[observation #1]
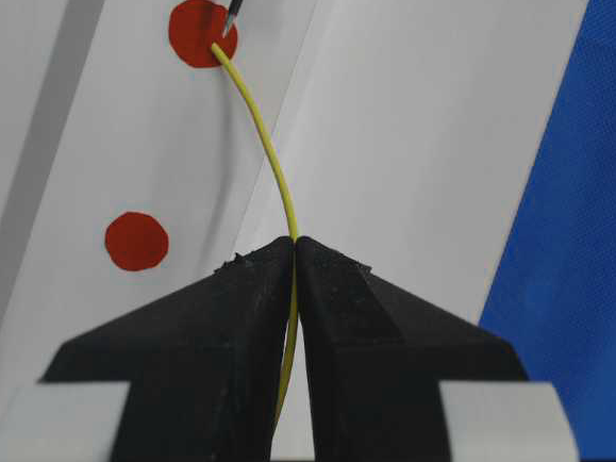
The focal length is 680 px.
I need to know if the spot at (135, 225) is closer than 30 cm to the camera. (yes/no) yes
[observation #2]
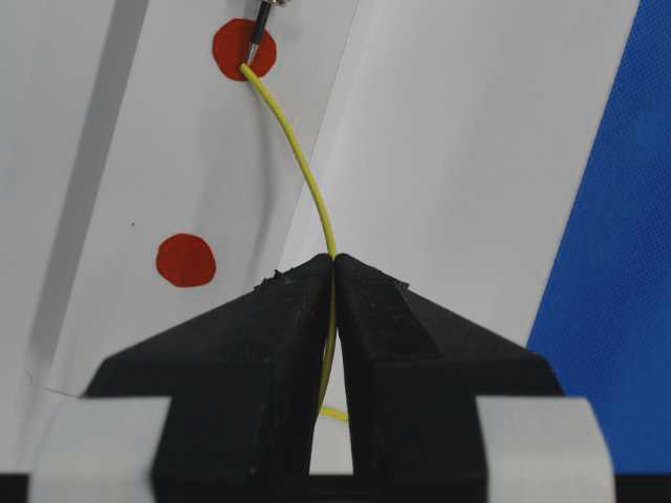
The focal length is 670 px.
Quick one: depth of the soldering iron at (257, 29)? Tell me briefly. The depth is 17.5 cm.
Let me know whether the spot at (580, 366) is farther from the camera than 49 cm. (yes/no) no
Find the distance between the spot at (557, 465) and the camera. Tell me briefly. About 6.4 cm from the camera.
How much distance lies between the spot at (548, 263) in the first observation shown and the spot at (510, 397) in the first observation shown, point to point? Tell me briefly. 18.0 cm or so.
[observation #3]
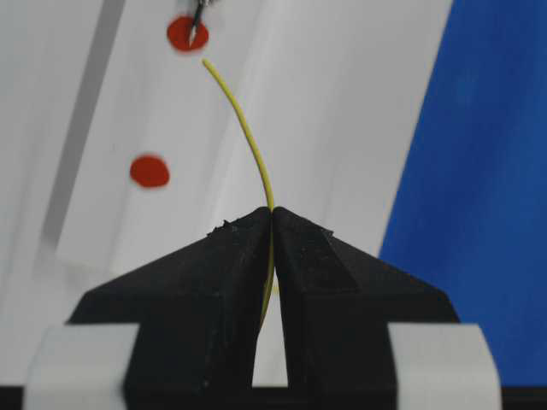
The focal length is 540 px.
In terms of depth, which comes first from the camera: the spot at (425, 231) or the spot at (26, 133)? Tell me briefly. the spot at (26, 133)
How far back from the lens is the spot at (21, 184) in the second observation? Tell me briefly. Looks like 19.7 cm.
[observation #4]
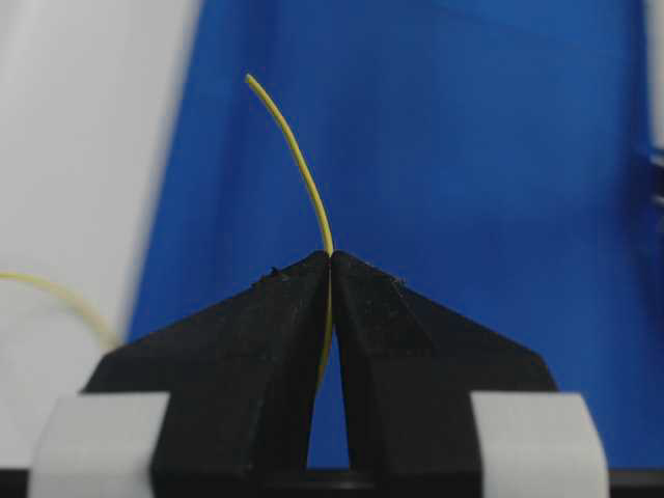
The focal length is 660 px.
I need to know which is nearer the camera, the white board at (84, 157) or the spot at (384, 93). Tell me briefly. The white board at (84, 157).
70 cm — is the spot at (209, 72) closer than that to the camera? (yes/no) yes
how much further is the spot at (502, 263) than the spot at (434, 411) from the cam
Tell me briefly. The spot at (502, 263) is 30.4 cm farther back.
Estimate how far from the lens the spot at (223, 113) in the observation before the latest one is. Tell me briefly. Looks like 23.1 cm.
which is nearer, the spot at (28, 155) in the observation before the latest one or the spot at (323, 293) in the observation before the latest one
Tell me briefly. The spot at (323, 293) in the observation before the latest one, I think.
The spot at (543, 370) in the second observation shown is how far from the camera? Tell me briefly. Approximately 7.5 cm.
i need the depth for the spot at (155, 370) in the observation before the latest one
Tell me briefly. Close to 6.4 cm.
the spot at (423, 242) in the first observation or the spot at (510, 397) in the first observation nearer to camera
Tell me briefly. The spot at (510, 397) in the first observation, by the look of it.
